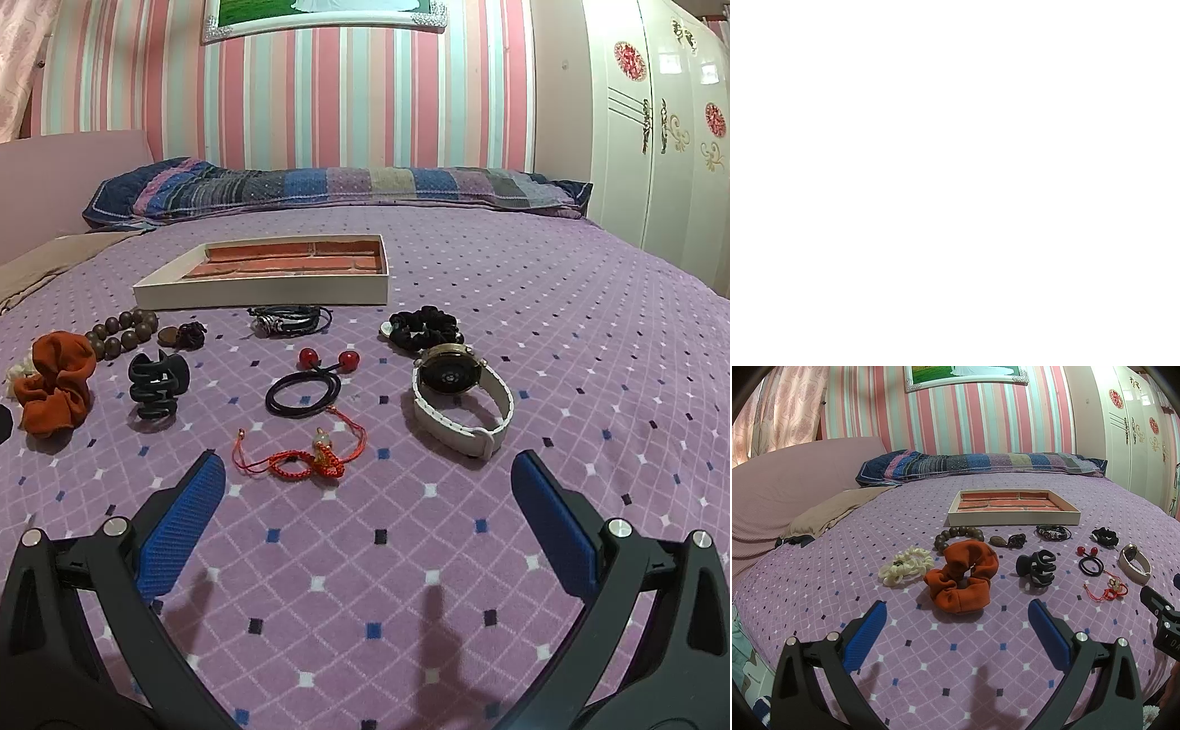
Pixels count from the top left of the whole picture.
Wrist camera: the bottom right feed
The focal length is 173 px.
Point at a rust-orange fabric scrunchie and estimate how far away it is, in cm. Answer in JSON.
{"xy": [962, 574], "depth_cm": 21.2}
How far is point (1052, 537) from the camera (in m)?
0.303
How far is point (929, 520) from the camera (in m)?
0.457
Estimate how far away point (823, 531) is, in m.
0.520
